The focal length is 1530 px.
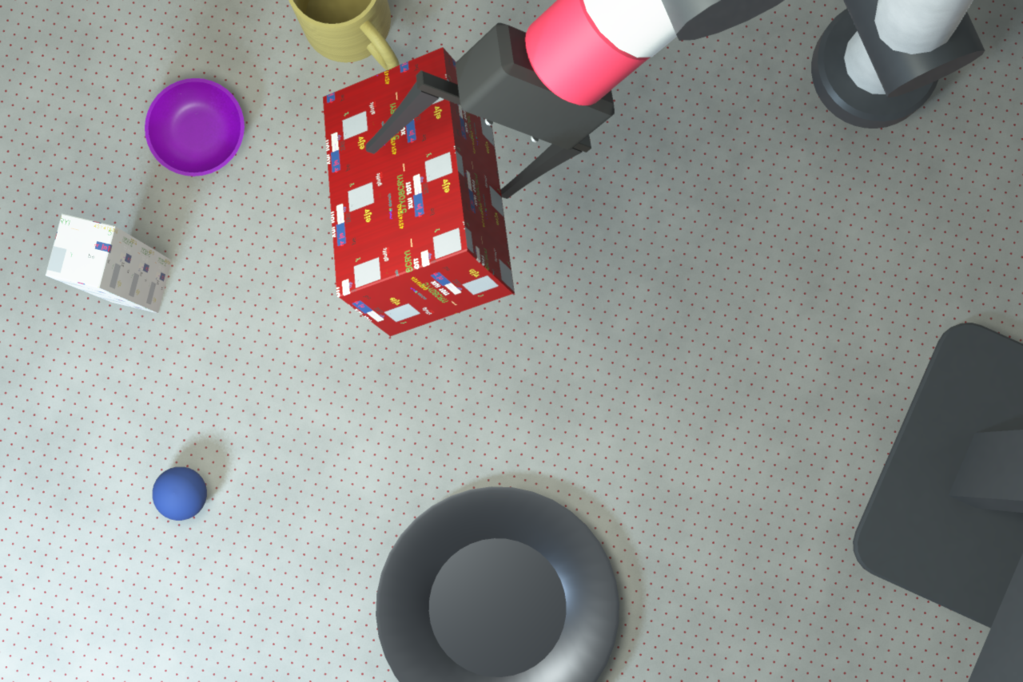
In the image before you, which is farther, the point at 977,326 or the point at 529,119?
the point at 977,326

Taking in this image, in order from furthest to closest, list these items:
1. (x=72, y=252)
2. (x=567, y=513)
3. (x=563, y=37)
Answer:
(x=567, y=513), (x=72, y=252), (x=563, y=37)

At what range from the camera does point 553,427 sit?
124.3 centimetres

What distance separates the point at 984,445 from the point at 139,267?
2.179 feet

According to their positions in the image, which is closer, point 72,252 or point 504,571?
point 72,252

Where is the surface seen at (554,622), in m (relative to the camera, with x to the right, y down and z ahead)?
(0.034, 0.225, 1.226)

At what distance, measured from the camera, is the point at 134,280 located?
45.51 inches

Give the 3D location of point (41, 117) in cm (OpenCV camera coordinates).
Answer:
(-38.7, -18.4, 126.3)

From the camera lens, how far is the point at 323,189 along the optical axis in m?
1.258

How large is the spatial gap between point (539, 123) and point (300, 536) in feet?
1.606

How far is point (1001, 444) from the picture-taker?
115.1 cm

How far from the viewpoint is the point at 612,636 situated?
3.985ft

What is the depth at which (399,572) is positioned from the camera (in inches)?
48.06

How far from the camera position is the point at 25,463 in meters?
1.240

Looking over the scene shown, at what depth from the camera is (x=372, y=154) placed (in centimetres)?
94.8

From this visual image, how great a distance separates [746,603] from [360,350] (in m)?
0.371

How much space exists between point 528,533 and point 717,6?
57.3cm

